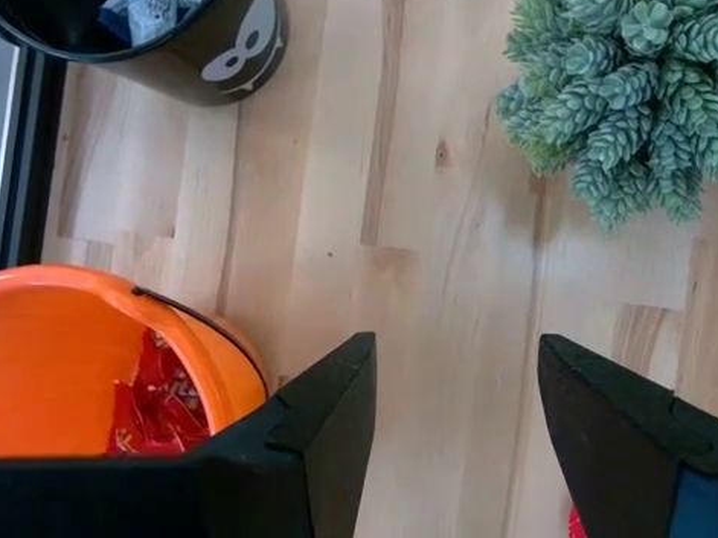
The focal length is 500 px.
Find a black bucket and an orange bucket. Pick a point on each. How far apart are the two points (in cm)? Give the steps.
Black bucket: pixel (208, 63), depth ≈ 27.1 cm
Orange bucket: pixel (32, 337), depth ≈ 25.4 cm
Gap across the image ≈ 17.2 cm
Depth gap = 27.1 - 25.4 = 1.7 cm
Distance = √(gap across the image² + depth gap²) = √(17.2² + 1.7²) = 17.3 cm
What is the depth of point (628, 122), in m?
0.215
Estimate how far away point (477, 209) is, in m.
0.333
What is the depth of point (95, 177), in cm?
34.9
